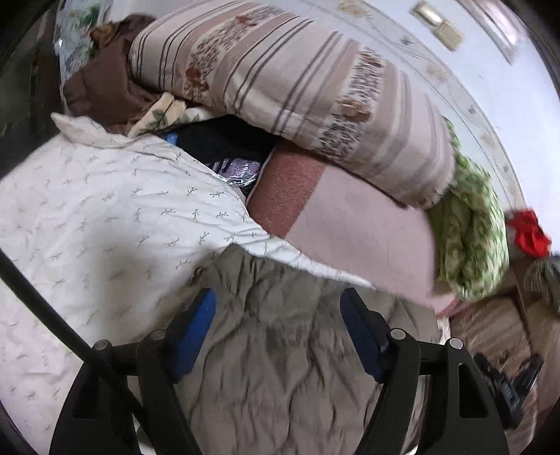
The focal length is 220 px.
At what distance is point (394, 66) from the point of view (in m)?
0.359

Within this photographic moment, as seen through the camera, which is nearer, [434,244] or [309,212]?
[309,212]

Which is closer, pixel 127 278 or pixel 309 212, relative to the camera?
pixel 127 278

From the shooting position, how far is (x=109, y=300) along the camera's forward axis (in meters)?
0.215

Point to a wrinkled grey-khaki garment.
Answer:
[280,336]

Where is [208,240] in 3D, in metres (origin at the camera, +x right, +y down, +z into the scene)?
(-0.121, 0.010, 0.357)

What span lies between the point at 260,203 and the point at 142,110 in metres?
0.320

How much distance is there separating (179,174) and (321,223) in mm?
300

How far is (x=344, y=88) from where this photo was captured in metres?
0.304

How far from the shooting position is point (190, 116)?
0.369 m

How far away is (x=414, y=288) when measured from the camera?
19.36 inches

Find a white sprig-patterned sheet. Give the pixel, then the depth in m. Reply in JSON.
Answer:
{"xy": [105, 217], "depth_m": 0.269}

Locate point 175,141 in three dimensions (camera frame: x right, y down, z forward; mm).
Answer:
(-221, -199, 396)

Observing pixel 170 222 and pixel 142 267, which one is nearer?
pixel 142 267

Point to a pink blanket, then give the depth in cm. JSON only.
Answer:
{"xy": [350, 224], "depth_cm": 42.9}

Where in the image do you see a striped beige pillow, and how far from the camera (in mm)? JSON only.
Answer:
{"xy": [298, 87], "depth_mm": 299}

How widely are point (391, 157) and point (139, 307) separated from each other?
47.3 cm

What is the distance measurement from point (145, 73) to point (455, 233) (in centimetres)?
83.7

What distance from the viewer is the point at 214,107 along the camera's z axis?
0.359 meters

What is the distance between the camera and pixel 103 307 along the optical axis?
0.204 metres

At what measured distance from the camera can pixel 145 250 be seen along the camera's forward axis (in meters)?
0.283
